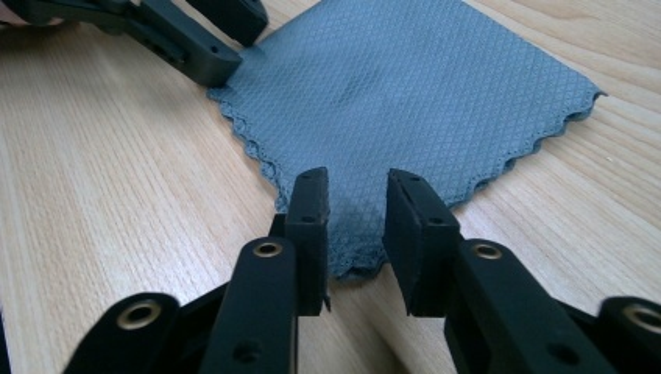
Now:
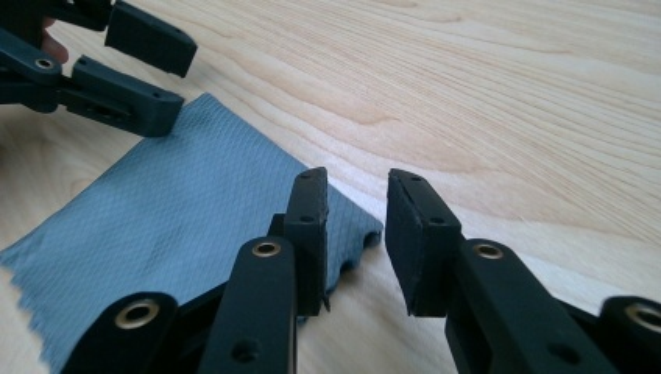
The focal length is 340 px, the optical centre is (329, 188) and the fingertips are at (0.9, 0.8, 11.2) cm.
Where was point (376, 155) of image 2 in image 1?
[575, 45]
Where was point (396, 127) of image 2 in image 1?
[596, 24]
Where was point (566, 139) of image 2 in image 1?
out of view
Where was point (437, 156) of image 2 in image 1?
[646, 55]
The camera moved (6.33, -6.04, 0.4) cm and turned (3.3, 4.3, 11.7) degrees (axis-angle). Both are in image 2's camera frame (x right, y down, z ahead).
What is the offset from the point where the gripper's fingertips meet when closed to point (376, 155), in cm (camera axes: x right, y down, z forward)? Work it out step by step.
Same point in image 1: (575, 45)
Lens distortion: small
With the camera's turn undone = (575, 45) rotated by (-3.3, -4.3, -11.7) degrees = (504, 33)
Parallax in x = 504 − 376 = 128 px
Pixels from centre = 504 − 329 = 175 px
Depth = (focal length × move right − pixels from centre × move ahead) / parallax = (340 × 6.33 − 175 × 0.4) / 128 = (2152.2 − 70) / 128 = 2082.2 / 128 = 16.3 cm
Right of the camera = (x − centre x) × depth / focal length = (376 − 329) × 16.3 / 340 = 2.3 cm
Down from the camera = (y − centre y) × depth / focal length = (155 − 188) × 16.3 / 340 = -1.6 cm
Offset = (right, down, depth) − fingertips = (2.3, -1.6, 16.3) − (0.9, 0.8, 11.2) = (1.4, -2.4, 5.1) cm
Would closing now pinch that exact spot? no
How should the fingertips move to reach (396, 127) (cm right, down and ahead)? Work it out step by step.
Same point in image 1: (596, 24)
Lens distortion: small
With the camera's turn undone = (596, 24) rotated by (-3.3, -4.3, -11.7) degrees = (517, 11)
Parallax in x = 517 − 396 = 121 px
Pixels from centre = 517 − 329 = 188 px
Depth = (focal length × move right − pixels from centre × move ahead) / parallax = (340 × 6.33 − 188 × 0.4) / 121 = (2152.2 − 75.2) / 121 = 2077 / 121 = 17.2 cm
Right of the camera = (x − centre x) × depth / focal length = (396 − 329) × 17.2 / 340 = 3.4 cm
Down from the camera = (y − centre y) × depth / focal length = (127 − 188) × 17.2 / 340 = -3.1 cm
Offset = (right, down, depth) − fingertips = (3.4, -3.1, 17.2) − (0.9, 0.8, 11.2) = (2.5, -3.9, 6.0) cm
Would closing now pinch that exact spot? no
